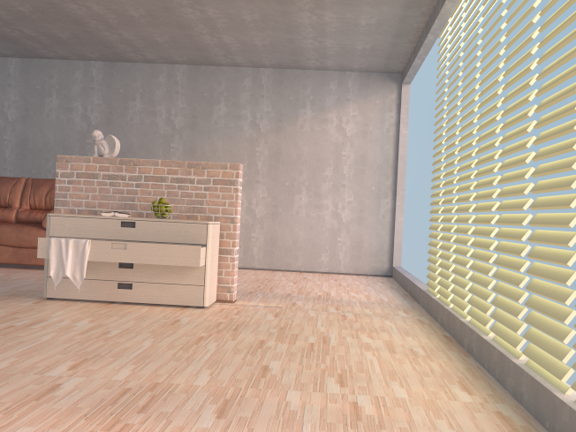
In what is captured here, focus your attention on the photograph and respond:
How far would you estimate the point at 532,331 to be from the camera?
10.1ft

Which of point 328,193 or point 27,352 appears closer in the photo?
point 27,352

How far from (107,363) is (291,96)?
21.5 feet

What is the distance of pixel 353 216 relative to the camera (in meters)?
9.51

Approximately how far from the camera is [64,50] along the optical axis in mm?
9139

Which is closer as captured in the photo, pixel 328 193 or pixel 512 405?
pixel 512 405

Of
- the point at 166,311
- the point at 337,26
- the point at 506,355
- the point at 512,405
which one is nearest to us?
the point at 512,405

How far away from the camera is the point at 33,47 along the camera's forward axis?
29.6 feet

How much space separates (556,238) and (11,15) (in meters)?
6.30

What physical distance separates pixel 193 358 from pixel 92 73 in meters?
6.82

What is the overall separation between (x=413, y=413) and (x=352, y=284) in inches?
210

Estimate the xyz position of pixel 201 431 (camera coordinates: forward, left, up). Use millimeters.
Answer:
(2435, 267, -669)

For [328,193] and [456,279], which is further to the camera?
[328,193]

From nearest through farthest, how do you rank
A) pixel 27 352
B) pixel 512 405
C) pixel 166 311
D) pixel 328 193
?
pixel 512 405, pixel 27 352, pixel 166 311, pixel 328 193

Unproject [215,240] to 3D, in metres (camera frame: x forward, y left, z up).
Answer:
(5.66, 0.53, -0.18)

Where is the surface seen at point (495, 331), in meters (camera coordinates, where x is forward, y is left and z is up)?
(3.66, -0.97, -0.54)

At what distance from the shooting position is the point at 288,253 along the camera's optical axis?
9559 millimetres

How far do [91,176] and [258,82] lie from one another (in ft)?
13.1

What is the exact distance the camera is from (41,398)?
2.74 meters

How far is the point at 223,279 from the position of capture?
5.93m

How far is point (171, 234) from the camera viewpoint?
5.49 metres

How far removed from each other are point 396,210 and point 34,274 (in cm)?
422

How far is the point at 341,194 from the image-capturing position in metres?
9.52
